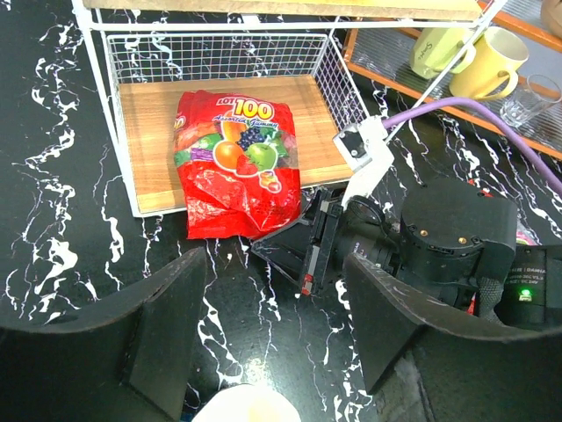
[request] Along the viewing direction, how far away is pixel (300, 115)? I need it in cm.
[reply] Approx. 50.2 centimetres
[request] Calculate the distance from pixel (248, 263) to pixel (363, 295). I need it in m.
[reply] Approx. 0.286 metres
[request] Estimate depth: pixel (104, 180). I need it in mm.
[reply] Approx. 399 millimetres
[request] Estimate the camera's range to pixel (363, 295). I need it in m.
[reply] Approx. 0.122 metres
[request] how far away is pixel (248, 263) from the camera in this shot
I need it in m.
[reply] Approx. 0.399 metres
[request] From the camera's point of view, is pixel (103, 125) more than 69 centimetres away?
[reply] No
